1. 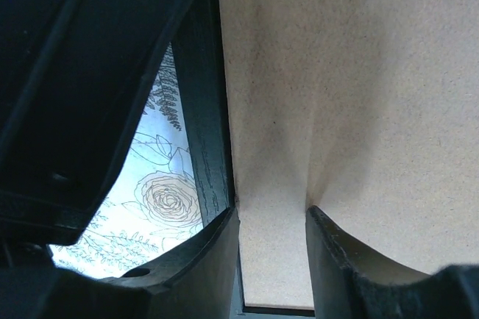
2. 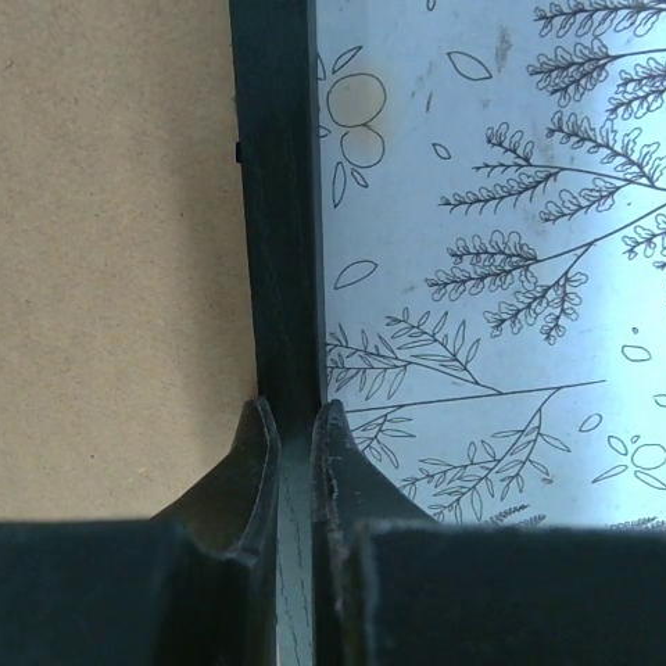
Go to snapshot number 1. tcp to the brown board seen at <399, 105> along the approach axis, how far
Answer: 14 millimetres.
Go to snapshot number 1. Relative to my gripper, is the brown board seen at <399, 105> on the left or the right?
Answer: Right.
